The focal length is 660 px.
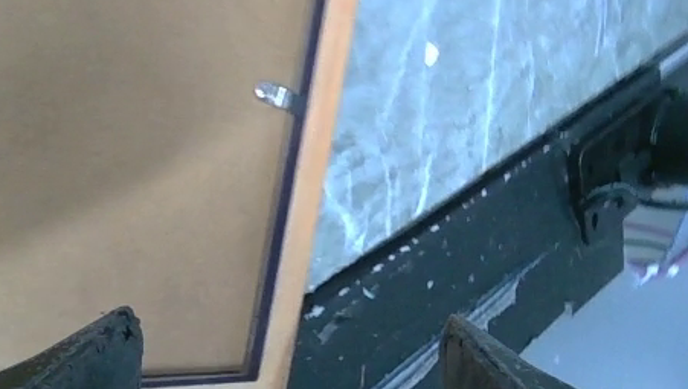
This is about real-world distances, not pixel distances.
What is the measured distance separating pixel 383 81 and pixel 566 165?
0.162m

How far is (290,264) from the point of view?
0.889 feet

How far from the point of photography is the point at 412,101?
318 mm

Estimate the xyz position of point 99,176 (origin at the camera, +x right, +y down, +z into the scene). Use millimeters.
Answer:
(-84, -6, 224)

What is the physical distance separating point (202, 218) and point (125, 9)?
3.12 inches

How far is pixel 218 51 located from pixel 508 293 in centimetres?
22.9

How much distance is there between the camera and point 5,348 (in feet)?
0.691

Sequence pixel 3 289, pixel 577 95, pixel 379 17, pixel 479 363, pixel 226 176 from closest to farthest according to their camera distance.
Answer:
pixel 479 363, pixel 3 289, pixel 226 176, pixel 379 17, pixel 577 95

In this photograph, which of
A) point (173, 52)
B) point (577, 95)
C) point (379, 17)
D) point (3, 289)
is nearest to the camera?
point (3, 289)

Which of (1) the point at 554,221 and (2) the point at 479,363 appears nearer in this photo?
(2) the point at 479,363

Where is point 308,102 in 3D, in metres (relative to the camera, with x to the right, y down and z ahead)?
(-0.014, -0.036, 0.269)

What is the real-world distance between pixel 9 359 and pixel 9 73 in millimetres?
93

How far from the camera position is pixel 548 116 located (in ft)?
1.287

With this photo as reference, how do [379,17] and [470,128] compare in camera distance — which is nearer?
[379,17]

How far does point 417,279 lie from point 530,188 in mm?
99

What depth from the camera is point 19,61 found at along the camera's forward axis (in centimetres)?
20.3

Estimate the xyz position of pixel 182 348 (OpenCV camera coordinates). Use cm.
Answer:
(-6.3, 6.0, 25.1)

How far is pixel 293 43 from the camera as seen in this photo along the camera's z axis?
264 mm

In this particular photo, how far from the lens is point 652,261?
49.2cm

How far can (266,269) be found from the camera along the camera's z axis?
0.889ft

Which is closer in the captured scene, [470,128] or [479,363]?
[479,363]

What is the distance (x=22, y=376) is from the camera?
98 millimetres

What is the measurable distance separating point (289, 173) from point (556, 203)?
0.207 m
